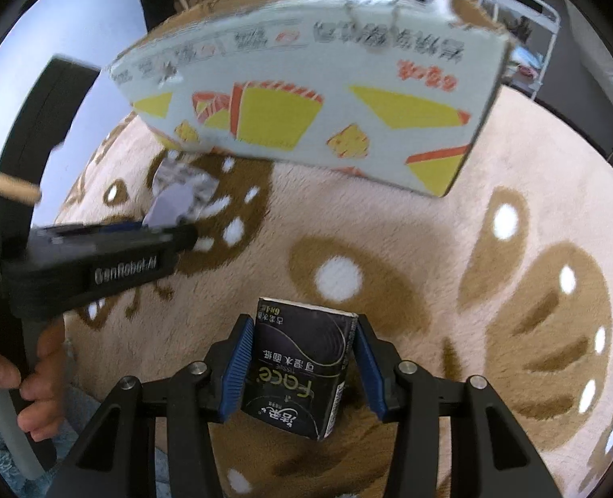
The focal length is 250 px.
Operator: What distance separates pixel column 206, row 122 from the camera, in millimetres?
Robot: 144 millimetres.
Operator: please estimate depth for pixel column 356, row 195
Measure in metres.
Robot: 0.151 metres.
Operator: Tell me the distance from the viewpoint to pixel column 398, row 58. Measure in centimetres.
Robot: 6.9 centimetres.
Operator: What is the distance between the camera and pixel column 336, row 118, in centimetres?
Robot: 11.2 centimetres.
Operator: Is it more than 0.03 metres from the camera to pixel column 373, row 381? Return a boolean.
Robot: True
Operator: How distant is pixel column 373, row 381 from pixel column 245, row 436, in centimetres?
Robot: 9.9 centimetres.
